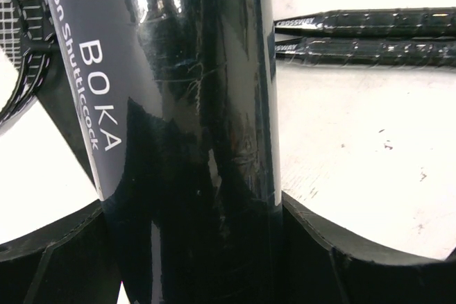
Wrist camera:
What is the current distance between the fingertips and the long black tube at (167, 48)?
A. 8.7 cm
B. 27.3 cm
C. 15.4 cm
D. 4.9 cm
A
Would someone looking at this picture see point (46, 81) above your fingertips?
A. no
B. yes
B
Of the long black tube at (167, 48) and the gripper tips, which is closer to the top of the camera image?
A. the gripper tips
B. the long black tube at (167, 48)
B
